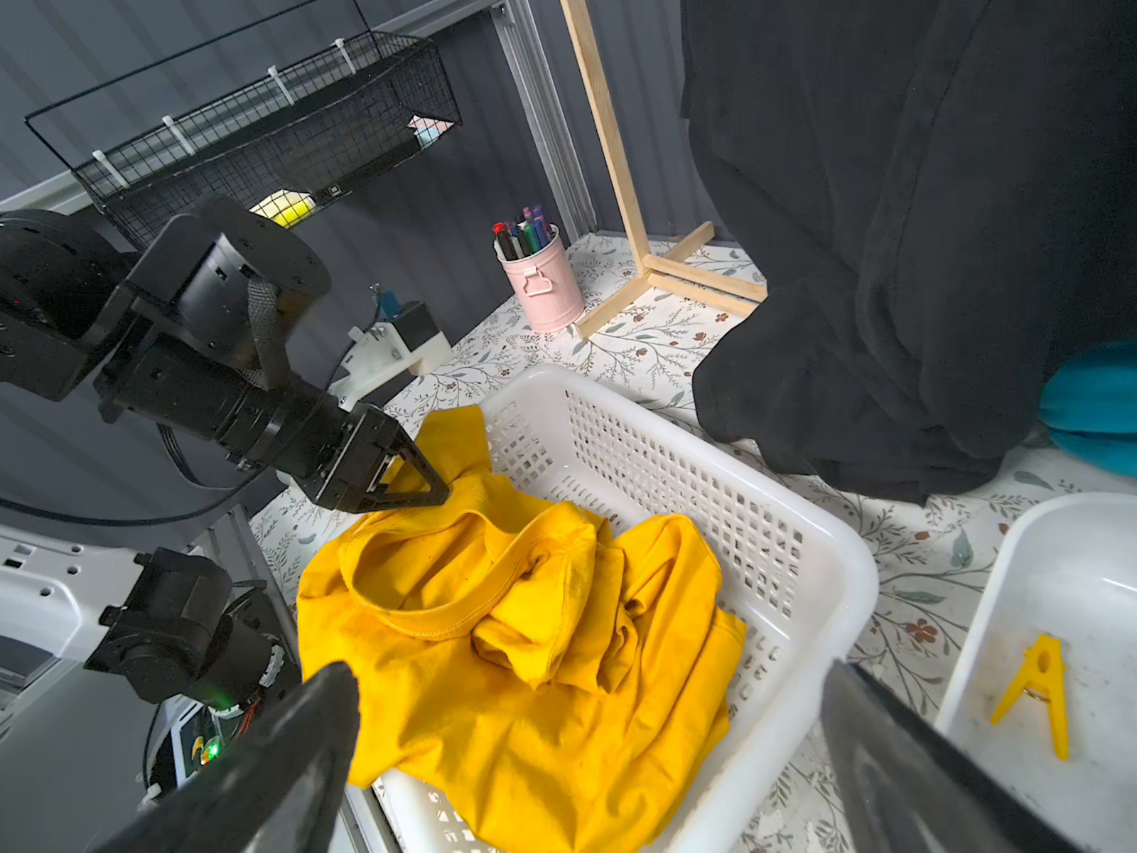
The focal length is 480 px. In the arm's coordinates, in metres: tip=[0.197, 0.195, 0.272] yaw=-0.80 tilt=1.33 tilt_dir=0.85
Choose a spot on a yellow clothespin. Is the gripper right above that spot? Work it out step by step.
Yellow clothespin: pixel (1035, 691)
Going straight down, the gripper lands: below the image
Gap right in the image ≈ 0.174 m
Gap up in the image ≈ 0.070 m
Image right, in the arm's axes = (cos(yaw), sin(yaw)) = (cos(-0.80), sin(-0.80)) = (0.697, -0.717)
Image up, in the arm's axes = (-sin(yaw), cos(yaw)) = (0.717, 0.697)
Move = gap right × image right + gap up × image up = 0.174 × (0.697, -0.717) + 0.070 × (0.717, 0.697) = (0.171, -0.076) m
New position = tip + move = (0.197, 0.195) + (0.171, -0.076) = (0.368, 0.119) m
Distance to move = √(0.171² + (-0.076)²) = 0.187 m
Lined up (within 0.02 m)? 0.187 ≥ 0.02, so no
